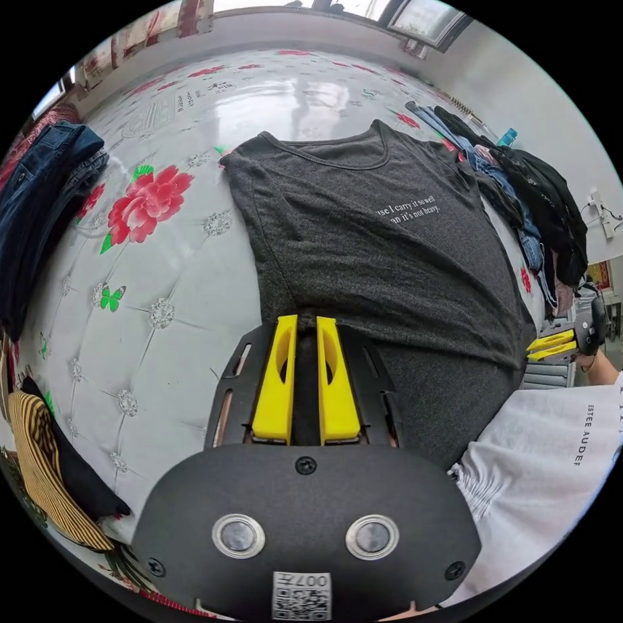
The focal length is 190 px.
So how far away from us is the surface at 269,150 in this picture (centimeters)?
20.6
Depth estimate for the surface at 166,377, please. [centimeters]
15.4
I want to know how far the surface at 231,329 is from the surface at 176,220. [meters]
0.153
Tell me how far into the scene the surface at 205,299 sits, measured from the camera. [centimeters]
17.3
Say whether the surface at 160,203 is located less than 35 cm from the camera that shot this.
yes
